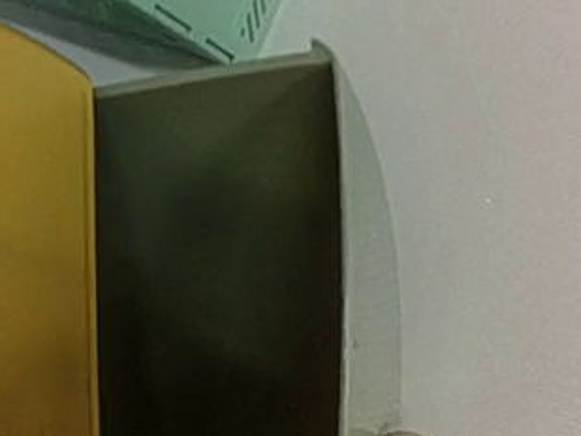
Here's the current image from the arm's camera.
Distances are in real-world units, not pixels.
Give an estimate of the distance between pixel <433, 258> and pixel <557, 57>. 86 millimetres
depth from camera for pixel <491, 256> 222 millimetres
From this vantage point, how far off is pixel <309, 252>? 145 millimetres
